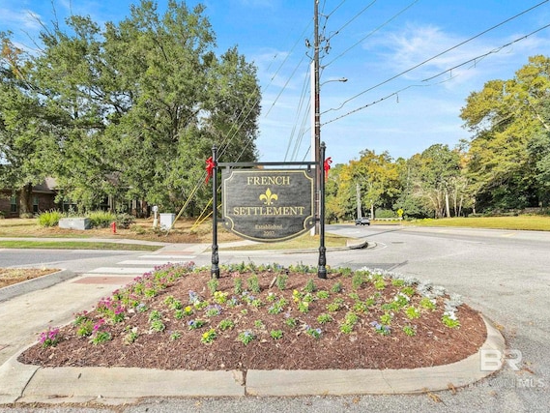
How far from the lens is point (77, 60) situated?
23.0 meters

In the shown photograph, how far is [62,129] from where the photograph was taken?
76.3 feet

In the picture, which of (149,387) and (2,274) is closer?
(149,387)

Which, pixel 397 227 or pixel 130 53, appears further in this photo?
pixel 397 227

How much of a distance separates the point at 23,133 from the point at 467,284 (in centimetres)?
2768

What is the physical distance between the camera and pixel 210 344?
304 cm

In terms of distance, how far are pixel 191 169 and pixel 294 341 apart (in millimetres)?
18367

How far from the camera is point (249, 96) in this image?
23.0 m

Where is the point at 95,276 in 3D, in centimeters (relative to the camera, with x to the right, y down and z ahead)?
(-451, 174, 769)

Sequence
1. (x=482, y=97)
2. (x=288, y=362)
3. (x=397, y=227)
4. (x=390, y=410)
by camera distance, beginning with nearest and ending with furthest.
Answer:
(x=390, y=410) < (x=288, y=362) < (x=397, y=227) < (x=482, y=97)

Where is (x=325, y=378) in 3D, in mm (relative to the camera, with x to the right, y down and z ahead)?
(430, 1480, 2691)

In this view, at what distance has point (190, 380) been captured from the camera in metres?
2.66

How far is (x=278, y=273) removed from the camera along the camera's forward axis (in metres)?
5.13

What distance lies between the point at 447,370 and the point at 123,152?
22541 mm

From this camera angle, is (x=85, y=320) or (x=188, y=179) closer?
(x=85, y=320)

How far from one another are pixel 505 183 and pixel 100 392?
53.6 meters

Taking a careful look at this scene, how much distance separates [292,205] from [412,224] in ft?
117

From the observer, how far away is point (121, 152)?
69.3ft

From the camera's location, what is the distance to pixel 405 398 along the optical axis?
2.57 metres

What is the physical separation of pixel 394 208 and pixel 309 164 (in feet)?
189

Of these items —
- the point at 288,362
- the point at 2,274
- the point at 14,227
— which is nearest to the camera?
the point at 288,362

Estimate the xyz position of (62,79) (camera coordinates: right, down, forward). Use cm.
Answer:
(-1558, -927, 2243)

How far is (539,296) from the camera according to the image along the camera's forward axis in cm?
576
